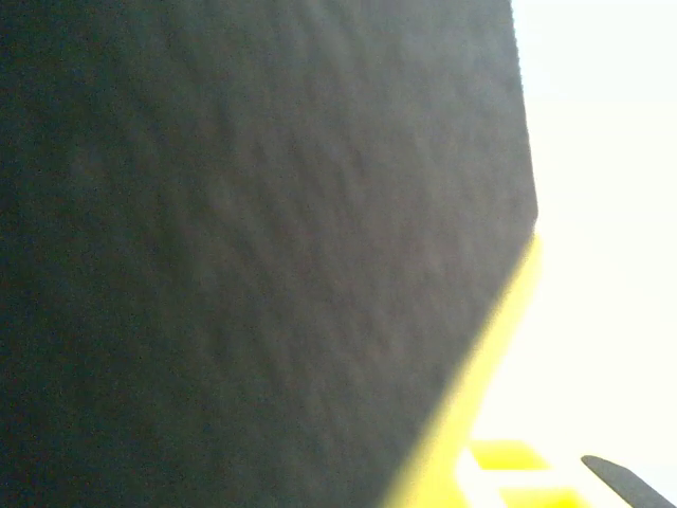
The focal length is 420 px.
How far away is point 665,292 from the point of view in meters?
0.235

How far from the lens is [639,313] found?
220 millimetres

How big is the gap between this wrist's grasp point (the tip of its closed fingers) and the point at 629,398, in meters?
0.161

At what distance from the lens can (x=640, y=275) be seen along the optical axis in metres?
0.241

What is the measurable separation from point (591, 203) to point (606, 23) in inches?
7.42

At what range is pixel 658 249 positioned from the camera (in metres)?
0.263

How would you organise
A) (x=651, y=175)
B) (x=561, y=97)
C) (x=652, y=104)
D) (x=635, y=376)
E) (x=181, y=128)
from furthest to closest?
1. (x=561, y=97)
2. (x=652, y=104)
3. (x=651, y=175)
4. (x=635, y=376)
5. (x=181, y=128)

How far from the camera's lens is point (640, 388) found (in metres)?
0.187

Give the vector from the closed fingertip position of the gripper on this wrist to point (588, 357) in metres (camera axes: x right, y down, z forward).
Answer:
(0.119, 0.013, 0.101)

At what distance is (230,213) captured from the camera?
20 millimetres

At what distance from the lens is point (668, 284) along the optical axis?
24.0 centimetres

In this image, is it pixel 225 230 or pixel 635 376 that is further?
pixel 635 376

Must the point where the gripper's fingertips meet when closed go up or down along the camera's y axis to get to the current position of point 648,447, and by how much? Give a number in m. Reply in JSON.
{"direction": "down", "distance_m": 0.043}

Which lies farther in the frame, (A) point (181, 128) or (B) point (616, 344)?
(B) point (616, 344)

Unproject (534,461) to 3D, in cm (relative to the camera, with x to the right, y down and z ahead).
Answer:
(3.1, 3.2, 6.4)

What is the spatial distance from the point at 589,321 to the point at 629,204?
13.4 centimetres

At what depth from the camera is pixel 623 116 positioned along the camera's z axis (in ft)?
1.247

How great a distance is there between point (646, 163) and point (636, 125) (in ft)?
0.186

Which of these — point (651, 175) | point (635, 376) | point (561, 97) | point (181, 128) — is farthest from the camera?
point (561, 97)

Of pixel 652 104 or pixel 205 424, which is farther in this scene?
pixel 652 104

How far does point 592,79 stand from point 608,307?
26.7 centimetres

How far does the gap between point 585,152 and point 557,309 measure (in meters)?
0.186

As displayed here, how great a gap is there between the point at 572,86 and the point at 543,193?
18.6cm

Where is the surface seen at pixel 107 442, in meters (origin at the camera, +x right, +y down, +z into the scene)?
(-0.009, 0.008, 0.017)

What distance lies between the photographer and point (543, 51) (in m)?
0.394

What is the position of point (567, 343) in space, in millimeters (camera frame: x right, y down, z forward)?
(112, 42, 197)

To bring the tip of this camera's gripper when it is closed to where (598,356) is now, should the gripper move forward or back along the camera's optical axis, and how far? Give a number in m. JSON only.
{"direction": "forward", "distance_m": 0.102}
